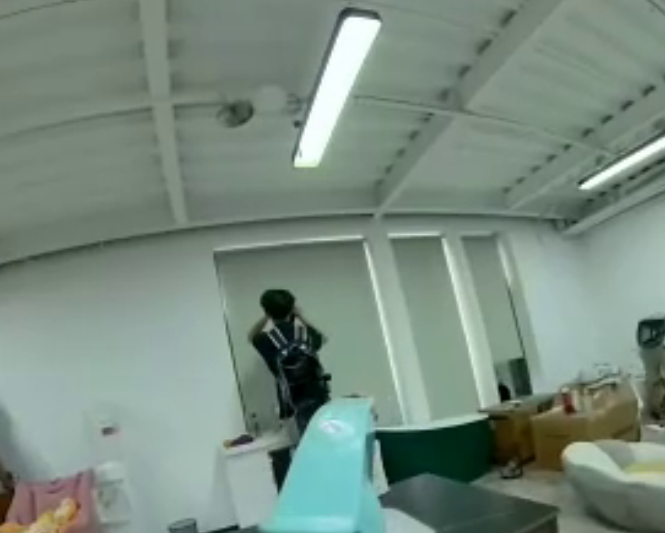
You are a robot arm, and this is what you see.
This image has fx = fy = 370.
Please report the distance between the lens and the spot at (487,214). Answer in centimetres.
465.1
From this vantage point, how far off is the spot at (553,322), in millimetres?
4293
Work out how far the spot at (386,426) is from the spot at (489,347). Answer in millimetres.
1542
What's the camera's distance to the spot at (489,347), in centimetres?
394.8
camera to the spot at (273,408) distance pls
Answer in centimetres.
312.0
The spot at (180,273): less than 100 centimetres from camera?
no
